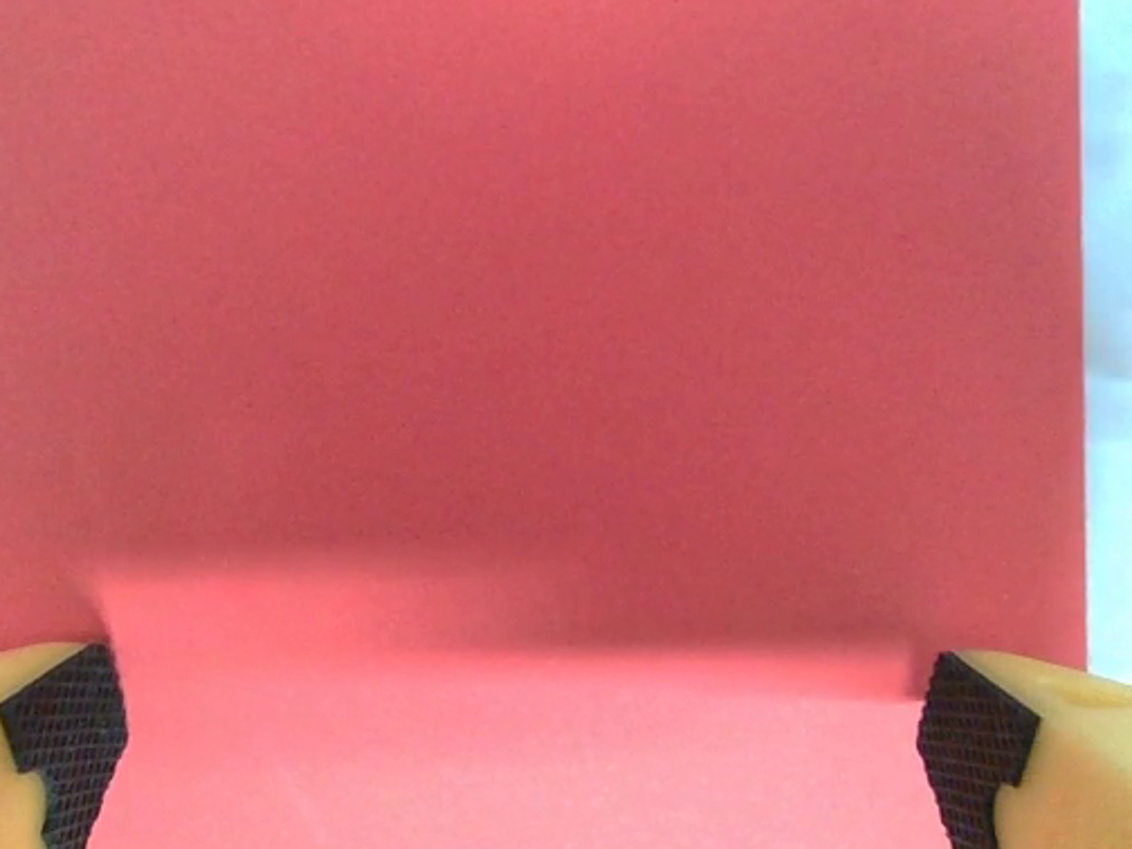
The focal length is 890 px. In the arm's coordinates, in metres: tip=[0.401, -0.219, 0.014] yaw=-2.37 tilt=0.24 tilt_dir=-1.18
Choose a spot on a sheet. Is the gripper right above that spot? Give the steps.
Sheet: at (484, 270)
Where the gripper would land: (520, 687)
Gap right in the image ~ -0.004 m
Gap up in the image ~ 0.044 m
Image right, in the arm's axes = (cos(yaw), sin(yaw)) = (cos(-2.37), sin(-2.37)) = (-0.717, -0.697)
Image up, in the arm's axes = (-sin(yaw), cos(yaw)) = (0.697, -0.717)
Move = gap right * image right + gap up * image up = -0.004 * (-0.717, -0.697) + 0.044 * (0.697, -0.717) = (0.034, -0.029) m
New position = tip + move = (0.401, -0.219) + (0.034, -0.029) = (0.435, -0.248) m
Length of the move = sqrt(0.034**2 + (-0.029)**2) = 0.045 m
Lined up (within 0.02 m)? 0.045 >= 0.02, so no
